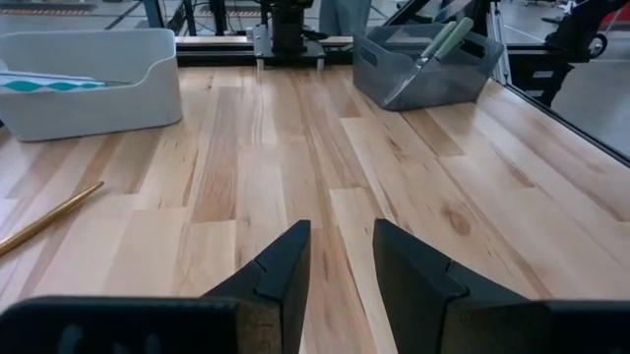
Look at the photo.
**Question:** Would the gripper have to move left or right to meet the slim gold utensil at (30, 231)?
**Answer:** It's left for the slim gold utensil at (30, 231).

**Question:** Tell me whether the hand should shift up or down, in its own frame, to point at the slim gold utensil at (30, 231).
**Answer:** The gripper should go down.

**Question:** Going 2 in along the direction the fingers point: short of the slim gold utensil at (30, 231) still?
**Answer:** Yes.

